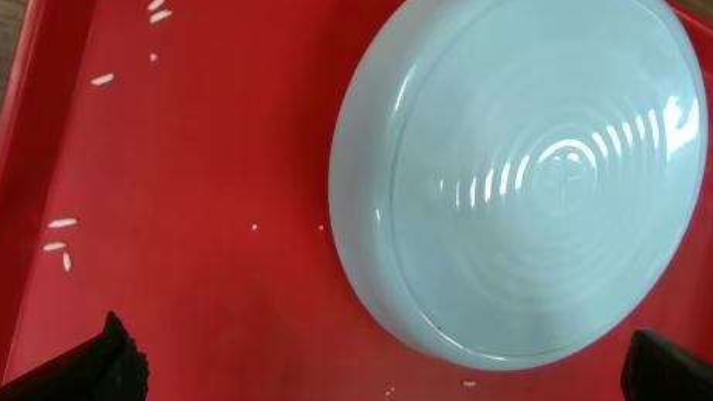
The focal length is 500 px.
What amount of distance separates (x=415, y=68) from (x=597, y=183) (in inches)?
3.64

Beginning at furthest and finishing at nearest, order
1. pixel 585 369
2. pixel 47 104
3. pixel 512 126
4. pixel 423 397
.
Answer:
1. pixel 585 369
2. pixel 423 397
3. pixel 512 126
4. pixel 47 104

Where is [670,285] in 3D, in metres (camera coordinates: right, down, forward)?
(0.174, 0.047, 0.268)

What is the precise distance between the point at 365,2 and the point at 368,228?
0.083 metres

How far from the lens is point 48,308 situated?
0.166 m

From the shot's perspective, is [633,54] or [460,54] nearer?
[460,54]

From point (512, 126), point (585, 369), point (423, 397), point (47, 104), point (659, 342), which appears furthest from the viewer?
point (585, 369)

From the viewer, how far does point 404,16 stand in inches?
6.66

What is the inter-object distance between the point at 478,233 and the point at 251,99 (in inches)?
3.72

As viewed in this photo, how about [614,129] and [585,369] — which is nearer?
[614,129]

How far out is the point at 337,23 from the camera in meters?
0.181

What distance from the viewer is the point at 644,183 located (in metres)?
0.205

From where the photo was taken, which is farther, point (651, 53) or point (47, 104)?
point (651, 53)

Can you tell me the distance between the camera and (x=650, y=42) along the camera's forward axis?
0.188 m

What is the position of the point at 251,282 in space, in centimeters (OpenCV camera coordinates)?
(-3.8, 3.0, 18.7)

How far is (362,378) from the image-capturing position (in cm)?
21.0

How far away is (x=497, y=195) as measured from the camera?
0.182 metres

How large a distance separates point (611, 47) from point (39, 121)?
0.195 m

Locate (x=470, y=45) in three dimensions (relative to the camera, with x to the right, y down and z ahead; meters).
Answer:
(0.039, -0.052, 0.164)

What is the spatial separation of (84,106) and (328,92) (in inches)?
3.12

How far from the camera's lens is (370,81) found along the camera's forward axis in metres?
0.169

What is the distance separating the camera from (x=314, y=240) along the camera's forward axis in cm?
19.3

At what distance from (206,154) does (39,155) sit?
0.048 m
